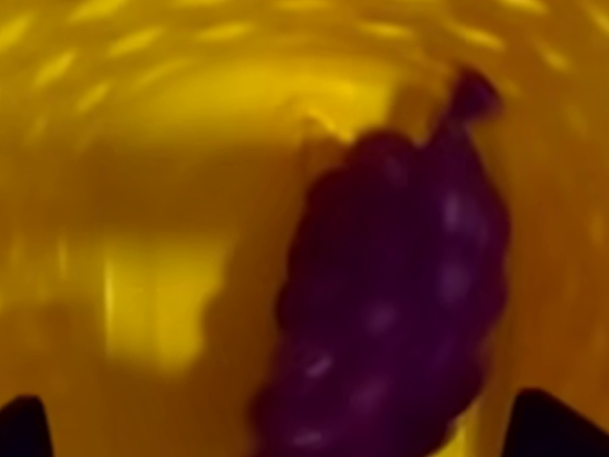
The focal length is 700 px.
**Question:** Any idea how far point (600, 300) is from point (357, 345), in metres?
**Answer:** roughly 0.071m

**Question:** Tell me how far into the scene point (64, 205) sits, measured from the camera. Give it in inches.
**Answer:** Close to 8.1in.

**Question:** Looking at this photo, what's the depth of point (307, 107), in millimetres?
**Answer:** About 224mm.

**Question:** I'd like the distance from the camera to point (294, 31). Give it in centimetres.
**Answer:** Around 20.4cm.

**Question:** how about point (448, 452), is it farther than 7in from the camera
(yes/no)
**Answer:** Yes

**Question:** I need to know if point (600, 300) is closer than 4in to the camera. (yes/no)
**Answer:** No

